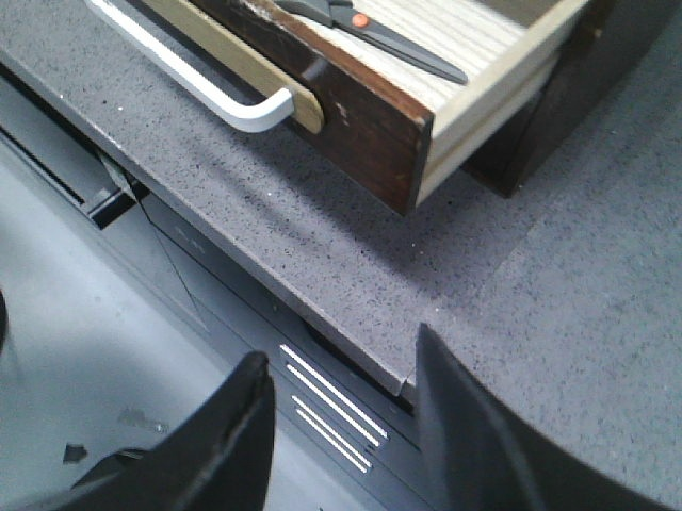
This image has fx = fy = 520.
> To give the scissors at (408, 53) more sideways clearance from the white handle at (257, 117), which way should the scissors at (408, 53) be slid in the image, left or right?
Right.
> If this photo were flipped horizontally, would the white handle at (257, 117) appear on the right or left side of the gripper?
Right.
